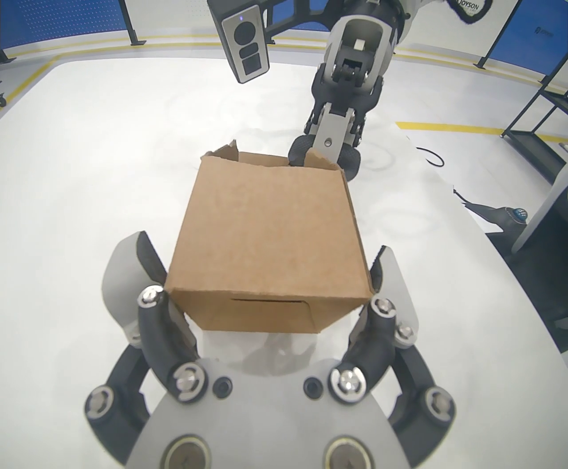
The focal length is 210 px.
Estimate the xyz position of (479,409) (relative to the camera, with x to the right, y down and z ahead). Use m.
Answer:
(0.142, 0.117, 0.128)

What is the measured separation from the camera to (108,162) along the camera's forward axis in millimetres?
223

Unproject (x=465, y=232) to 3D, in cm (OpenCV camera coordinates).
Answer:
(21.2, -0.7, 22.2)

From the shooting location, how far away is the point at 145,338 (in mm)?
68

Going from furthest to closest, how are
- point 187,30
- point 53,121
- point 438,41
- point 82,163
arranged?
point 438,41, point 187,30, point 53,121, point 82,163

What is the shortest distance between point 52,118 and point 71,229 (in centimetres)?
21.7

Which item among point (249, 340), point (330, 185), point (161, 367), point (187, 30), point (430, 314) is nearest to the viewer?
point (161, 367)

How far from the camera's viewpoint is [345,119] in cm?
14.5

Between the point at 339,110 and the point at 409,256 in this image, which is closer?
the point at 339,110

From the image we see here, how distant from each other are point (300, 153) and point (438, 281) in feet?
0.541

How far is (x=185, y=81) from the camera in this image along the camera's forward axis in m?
0.344

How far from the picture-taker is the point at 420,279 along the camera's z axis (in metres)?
0.182

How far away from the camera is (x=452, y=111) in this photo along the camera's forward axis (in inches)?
67.57

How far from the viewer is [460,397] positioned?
0.131 m

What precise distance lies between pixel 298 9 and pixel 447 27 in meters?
4.177

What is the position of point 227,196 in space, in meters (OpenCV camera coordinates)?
(-0.023, -0.022, 0.111)

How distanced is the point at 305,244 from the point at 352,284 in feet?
0.085

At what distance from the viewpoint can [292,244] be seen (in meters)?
0.097

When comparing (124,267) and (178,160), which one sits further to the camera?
(178,160)

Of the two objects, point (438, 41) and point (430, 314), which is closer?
point (430, 314)

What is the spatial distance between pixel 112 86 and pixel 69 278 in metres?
0.336

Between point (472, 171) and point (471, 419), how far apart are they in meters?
1.713

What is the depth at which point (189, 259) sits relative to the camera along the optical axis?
89 mm
